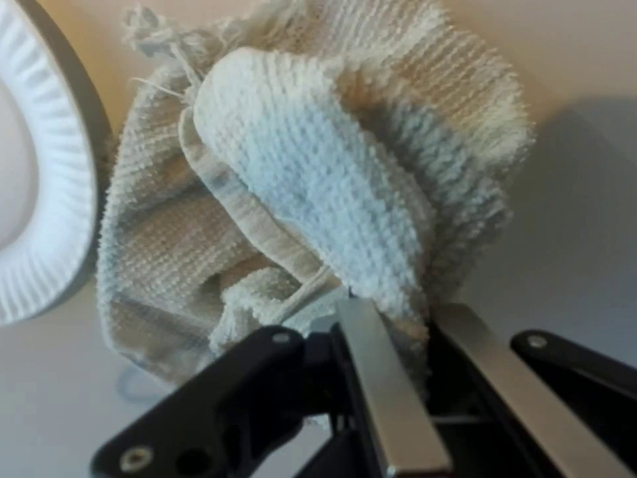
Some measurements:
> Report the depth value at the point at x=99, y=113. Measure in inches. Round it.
Around 9 inches
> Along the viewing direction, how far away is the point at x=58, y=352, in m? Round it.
Around 0.32 meters
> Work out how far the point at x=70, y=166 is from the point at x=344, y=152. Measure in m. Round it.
Around 0.17 meters
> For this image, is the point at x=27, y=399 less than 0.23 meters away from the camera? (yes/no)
No
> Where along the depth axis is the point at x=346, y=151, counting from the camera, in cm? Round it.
Around 12 centimeters
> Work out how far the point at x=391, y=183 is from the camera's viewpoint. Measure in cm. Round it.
Around 12 centimeters
